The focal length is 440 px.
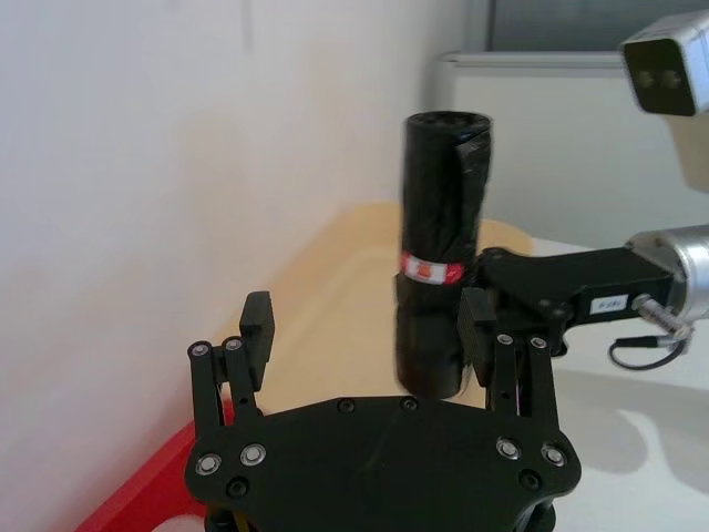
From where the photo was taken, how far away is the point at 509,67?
0.785 metres

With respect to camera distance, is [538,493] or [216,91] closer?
[538,493]

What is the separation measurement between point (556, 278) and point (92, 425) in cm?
33.7

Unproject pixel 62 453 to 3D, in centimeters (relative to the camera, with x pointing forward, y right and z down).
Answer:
(30.4, -20.5, 13.1)

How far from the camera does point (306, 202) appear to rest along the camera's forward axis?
0.534 meters

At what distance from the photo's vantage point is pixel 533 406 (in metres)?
0.131

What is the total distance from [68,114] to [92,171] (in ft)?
0.120

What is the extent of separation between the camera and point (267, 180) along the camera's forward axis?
456mm

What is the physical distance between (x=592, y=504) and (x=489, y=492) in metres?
0.369

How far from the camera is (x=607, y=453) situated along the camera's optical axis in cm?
41.6

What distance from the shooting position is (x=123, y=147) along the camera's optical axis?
302 mm

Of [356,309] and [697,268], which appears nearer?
[697,268]

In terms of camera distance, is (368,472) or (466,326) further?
(466,326)

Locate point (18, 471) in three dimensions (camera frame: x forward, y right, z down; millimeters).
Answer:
(278, -215, 131)

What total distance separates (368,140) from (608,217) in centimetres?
51.6

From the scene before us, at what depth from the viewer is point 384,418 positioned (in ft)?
0.365

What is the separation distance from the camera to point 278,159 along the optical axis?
0.464m
